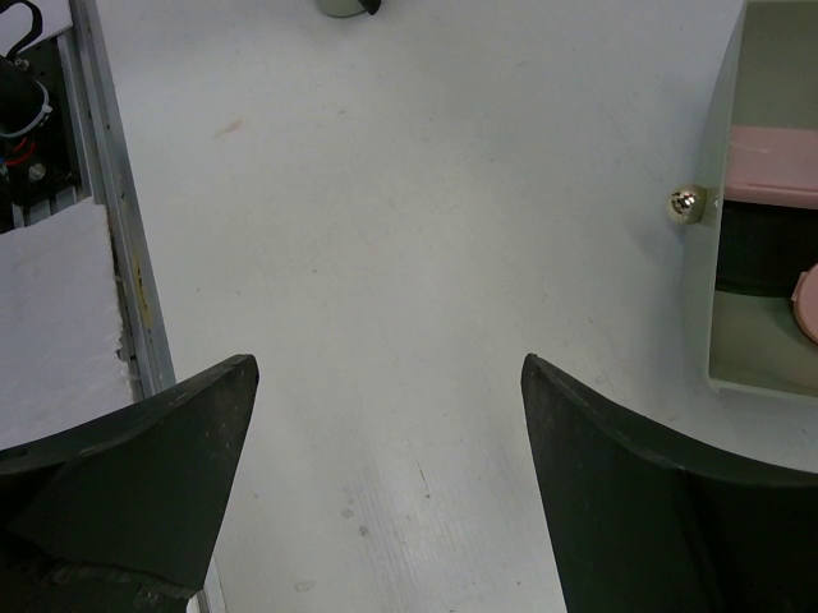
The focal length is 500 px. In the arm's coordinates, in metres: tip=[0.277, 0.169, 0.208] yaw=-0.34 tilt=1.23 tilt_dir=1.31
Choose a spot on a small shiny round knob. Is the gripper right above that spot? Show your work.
Small shiny round knob: at (685, 203)
Spot straight below the gripper: (460, 434)
Offset right in the image ≈ 0.138 m
Offset up in the image ≈ 0.118 m
Image right, in the arm's axes = (cos(yaw), sin(yaw)) = (cos(-0.34), sin(-0.34)) = (0.943, -0.333)
Image up, in the arm's axes = (-sin(yaw), cos(yaw)) = (0.333, 0.943)
Move = offset right · image right + offset up · image up = 0.138 · (0.943, -0.333) + 0.118 · (0.333, 0.943) = (0.169, 0.065) m
Goal = tip + move = (0.277, 0.169) + (0.169, 0.065) = (0.446, 0.234) m
Length of the move = √(0.169² + 0.065²) = 0.181 m
Lined up (within 0.02 m)? 0.181 ≥ 0.02, so no
